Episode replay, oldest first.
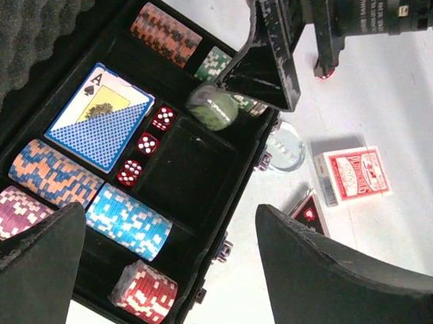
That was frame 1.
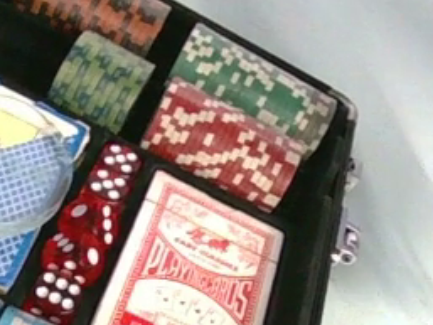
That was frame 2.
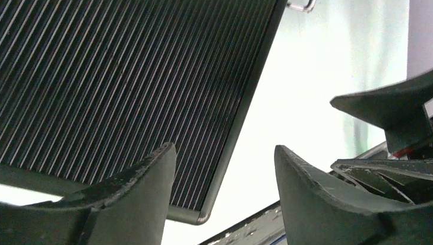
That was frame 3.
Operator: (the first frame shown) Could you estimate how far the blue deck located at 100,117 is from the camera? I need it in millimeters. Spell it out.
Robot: three hundred six millimetres
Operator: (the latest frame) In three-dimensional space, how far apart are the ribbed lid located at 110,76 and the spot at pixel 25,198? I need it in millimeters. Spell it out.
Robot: one hundred thirty-two millimetres
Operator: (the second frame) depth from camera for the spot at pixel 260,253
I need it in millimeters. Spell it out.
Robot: three hundred eighteen millimetres
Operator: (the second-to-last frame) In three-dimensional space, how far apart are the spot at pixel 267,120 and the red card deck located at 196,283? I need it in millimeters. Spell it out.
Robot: one hundred two millimetres
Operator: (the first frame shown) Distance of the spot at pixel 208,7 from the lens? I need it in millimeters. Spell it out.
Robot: four hundred thirty-eight millimetres
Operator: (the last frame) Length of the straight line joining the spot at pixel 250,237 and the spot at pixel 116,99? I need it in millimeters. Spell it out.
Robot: two hundred ninety-one millimetres
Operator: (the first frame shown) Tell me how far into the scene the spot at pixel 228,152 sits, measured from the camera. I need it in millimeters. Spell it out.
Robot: three hundred fifty-nine millimetres
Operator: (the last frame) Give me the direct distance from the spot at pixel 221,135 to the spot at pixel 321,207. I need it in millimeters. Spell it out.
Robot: one hundred sixty-nine millimetres
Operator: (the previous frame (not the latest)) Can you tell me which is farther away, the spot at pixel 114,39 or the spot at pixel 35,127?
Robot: the spot at pixel 114,39
